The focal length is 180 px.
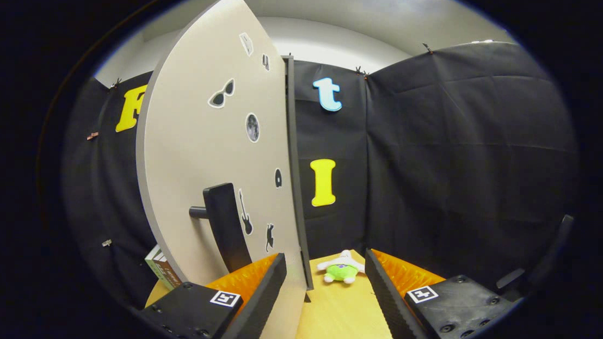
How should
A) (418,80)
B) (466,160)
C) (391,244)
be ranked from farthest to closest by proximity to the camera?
(391,244) > (418,80) > (466,160)

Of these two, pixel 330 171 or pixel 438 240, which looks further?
pixel 330 171

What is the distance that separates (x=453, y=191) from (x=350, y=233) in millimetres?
803

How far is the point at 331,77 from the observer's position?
41.06 inches

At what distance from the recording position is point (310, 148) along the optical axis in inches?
41.05

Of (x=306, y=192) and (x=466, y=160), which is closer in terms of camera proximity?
(x=466, y=160)

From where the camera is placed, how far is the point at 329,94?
1.03 metres

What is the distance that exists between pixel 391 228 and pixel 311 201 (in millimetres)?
581

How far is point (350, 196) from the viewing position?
1.14m

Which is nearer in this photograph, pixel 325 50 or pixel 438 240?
pixel 438 240

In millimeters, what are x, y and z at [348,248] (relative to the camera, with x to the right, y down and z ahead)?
(335, 682, 1178)

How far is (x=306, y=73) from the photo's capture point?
3.236 feet

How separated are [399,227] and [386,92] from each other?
97.7 cm

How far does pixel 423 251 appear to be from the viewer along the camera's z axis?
0.73m

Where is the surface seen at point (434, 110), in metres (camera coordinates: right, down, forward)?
(0.612, -0.338, 0.629)

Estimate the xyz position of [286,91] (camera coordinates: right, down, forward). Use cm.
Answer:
(-4.3, -22.8, 41.6)

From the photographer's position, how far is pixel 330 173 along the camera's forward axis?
109.1 centimetres

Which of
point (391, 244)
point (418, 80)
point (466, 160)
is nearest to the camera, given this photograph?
point (466, 160)

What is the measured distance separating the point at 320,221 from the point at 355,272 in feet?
1.71

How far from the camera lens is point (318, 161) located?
106.3 cm

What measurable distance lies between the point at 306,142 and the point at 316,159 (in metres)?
0.13

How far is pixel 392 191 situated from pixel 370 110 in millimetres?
640

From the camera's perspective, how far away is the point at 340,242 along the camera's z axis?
3.795ft
